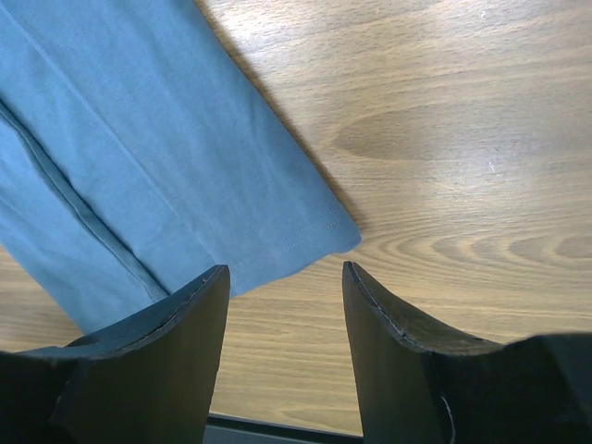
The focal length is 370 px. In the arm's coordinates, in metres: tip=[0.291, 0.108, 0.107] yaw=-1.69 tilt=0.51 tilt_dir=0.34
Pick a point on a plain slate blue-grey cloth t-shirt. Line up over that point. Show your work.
Plain slate blue-grey cloth t-shirt: pixel (151, 170)
Where the gripper would land: (319, 207)
Error right in the picture ≈ -0.113 m
Error up in the picture ≈ 0.015 m
Picture right, in the arm's axes = (cos(yaw), sin(yaw)) = (cos(-1.69), sin(-1.69)) = (-0.119, -0.993)
Picture up, in the arm's axes = (-sin(yaw), cos(yaw)) = (0.993, -0.119)
Move = error right · picture right + error up · picture up = -0.113 · (-0.119, -0.993) + 0.015 · (0.993, -0.119) = (0.028, 0.110) m
New position = tip + move = (0.291, 0.108) + (0.028, 0.110) = (0.319, 0.218) m
Distance to move = √(0.028² + 0.110²) = 0.114 m
Lined up already (within 0.02 m)? 0.114 ≥ 0.02, so no
